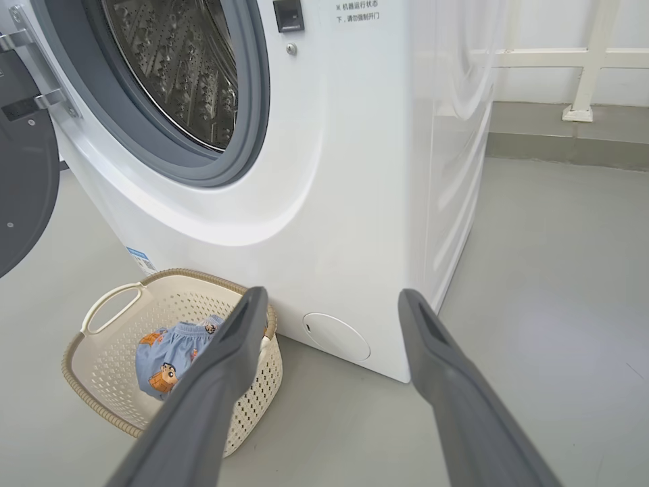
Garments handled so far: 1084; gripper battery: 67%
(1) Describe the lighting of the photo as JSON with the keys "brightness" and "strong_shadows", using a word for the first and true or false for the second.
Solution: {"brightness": "bright", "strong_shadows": false}
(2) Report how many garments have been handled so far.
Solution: So far, 1084 garments have been handled.
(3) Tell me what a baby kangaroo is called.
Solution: A baby kangaroo is called a joey.
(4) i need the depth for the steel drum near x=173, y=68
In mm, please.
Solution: Maybe 499 millimetres.
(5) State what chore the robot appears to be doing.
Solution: Loading or unloading laundry
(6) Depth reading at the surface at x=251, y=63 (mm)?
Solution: That's 277 millimetres.
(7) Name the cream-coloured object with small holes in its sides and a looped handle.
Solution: It is a plastic laundry basket.
